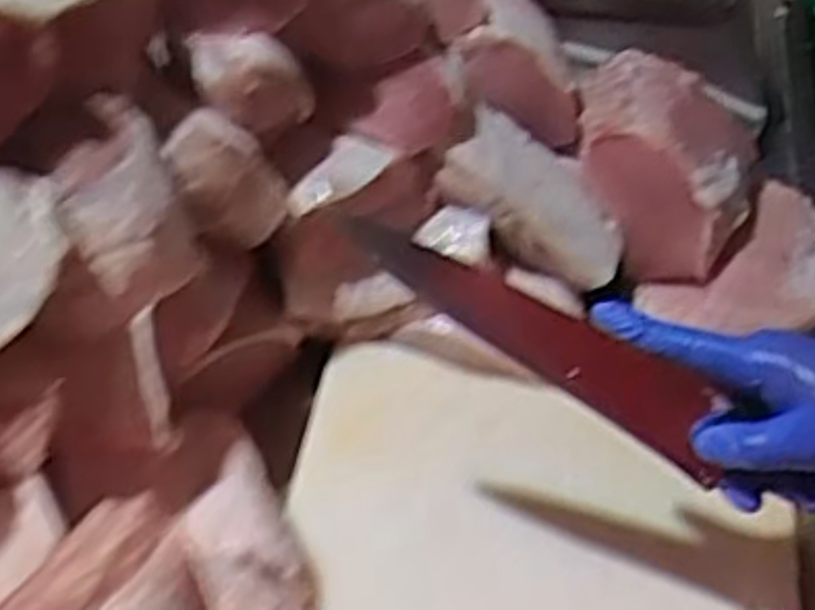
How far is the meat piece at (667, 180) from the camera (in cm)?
84.0
